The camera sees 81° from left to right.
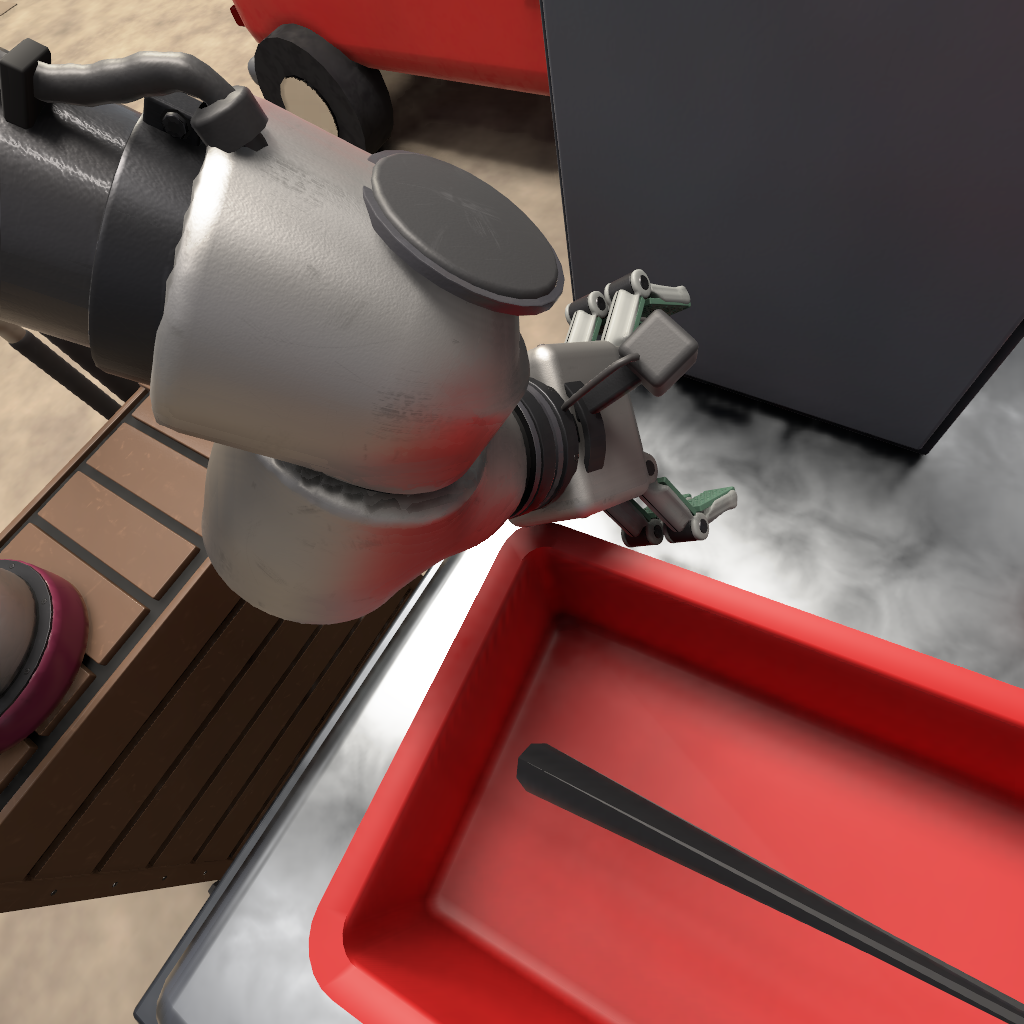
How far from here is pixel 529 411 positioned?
245 millimetres

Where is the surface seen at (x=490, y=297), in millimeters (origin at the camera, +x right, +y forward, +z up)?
(-5, 127, 46)

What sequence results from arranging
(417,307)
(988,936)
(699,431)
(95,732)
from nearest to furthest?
(417,307) < (988,936) < (699,431) < (95,732)

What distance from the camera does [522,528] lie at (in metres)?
0.338

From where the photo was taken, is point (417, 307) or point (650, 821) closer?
point (417, 307)

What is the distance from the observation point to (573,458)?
0.260m

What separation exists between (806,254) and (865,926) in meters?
0.339

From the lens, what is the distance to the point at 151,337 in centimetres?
12.4

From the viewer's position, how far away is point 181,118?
0.377ft

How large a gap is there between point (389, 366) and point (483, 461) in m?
0.075

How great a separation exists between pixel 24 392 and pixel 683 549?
97.72 inches

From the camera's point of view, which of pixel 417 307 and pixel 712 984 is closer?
pixel 417 307

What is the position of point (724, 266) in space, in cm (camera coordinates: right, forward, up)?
(14.0, 39.3, 16.2)

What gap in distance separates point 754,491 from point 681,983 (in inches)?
12.68

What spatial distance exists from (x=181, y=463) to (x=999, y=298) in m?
0.697

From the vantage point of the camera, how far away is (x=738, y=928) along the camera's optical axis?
338 mm

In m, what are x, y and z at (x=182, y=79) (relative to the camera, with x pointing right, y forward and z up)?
(-0.058, 0.105, 0.076)

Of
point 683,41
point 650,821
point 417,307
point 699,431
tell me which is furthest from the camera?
point 699,431

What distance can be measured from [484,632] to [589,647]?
0.135 m

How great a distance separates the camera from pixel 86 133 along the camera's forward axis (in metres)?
0.113

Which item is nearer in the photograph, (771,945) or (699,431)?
(771,945)

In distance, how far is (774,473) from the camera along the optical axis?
0.467 metres

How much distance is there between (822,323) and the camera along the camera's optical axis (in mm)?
389
